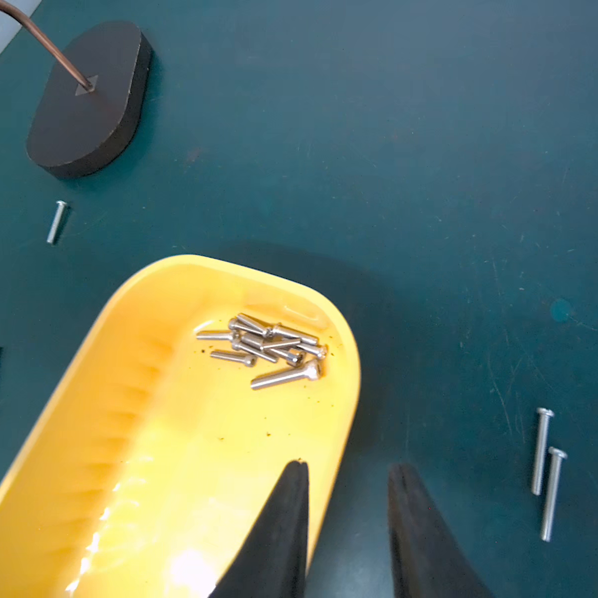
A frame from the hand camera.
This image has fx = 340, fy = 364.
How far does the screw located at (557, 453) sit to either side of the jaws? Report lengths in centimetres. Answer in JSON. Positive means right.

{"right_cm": 12.8}

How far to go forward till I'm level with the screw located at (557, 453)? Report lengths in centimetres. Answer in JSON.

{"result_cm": 7.2}

